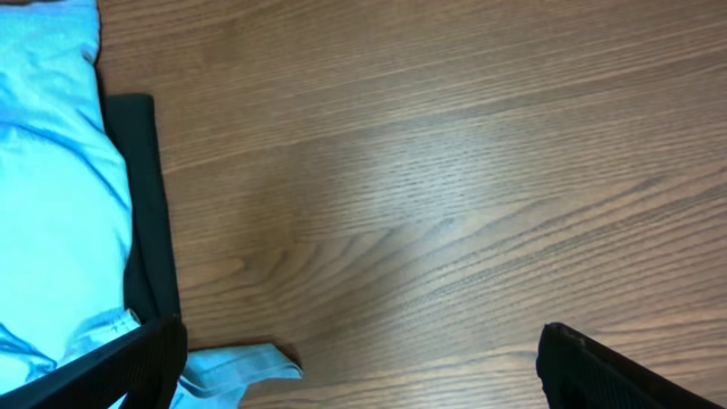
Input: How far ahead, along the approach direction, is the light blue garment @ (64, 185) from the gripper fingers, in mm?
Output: About 208 millimetres.
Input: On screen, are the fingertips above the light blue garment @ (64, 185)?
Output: No.
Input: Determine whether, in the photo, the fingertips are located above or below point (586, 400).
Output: In the photo, the fingertips are above point (586, 400).
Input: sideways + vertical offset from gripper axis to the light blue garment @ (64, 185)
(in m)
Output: The gripper should go 0.249 metres to the left and 0.047 metres down.
